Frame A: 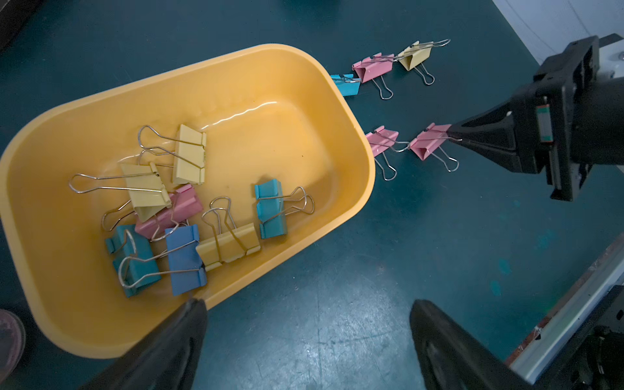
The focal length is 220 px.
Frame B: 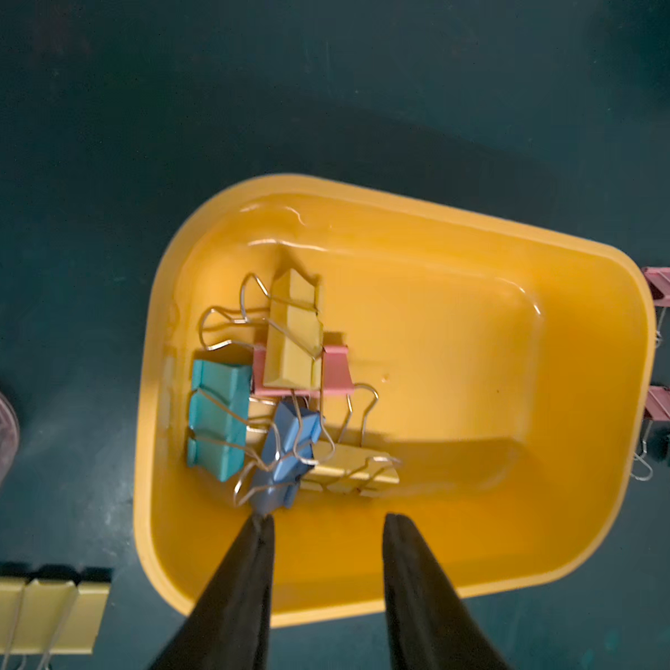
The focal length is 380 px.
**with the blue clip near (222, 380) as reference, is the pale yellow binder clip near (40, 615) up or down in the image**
Down.

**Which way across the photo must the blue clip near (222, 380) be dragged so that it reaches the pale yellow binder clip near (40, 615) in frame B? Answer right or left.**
Left.

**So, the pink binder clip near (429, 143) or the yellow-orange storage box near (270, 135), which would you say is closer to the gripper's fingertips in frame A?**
The yellow-orange storage box.

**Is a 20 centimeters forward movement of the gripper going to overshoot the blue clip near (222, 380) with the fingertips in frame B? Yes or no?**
Yes.

